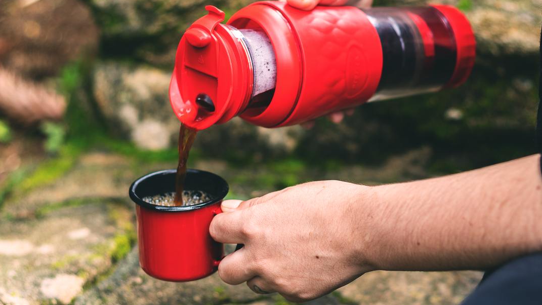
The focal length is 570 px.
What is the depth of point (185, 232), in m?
1.116
